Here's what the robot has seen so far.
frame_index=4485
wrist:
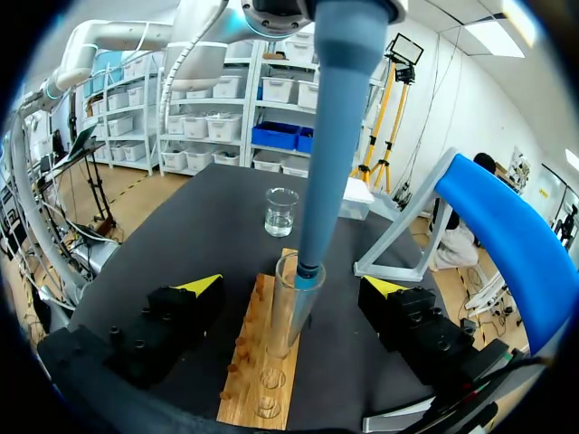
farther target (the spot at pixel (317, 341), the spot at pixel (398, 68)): spot at pixel (398, 68)
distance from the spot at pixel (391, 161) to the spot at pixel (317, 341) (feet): 7.9
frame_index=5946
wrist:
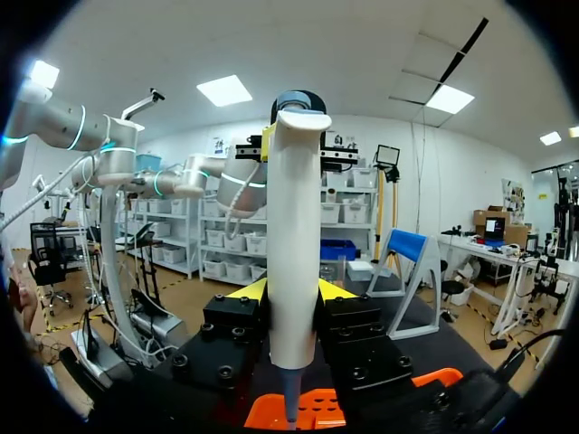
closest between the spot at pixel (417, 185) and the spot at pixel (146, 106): spot at pixel (146, 106)
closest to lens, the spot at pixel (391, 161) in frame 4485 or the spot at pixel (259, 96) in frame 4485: spot at pixel (259, 96) in frame 4485
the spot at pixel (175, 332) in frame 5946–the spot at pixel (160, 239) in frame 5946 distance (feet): 7.7
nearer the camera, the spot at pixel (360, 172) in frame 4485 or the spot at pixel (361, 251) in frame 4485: spot at pixel (361, 251) in frame 4485
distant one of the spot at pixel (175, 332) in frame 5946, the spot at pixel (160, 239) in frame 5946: spot at pixel (160, 239) in frame 5946
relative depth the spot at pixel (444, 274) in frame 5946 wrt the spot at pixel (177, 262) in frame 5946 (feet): -2.4
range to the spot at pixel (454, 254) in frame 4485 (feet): 3.9
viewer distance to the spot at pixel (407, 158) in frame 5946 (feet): 8.3
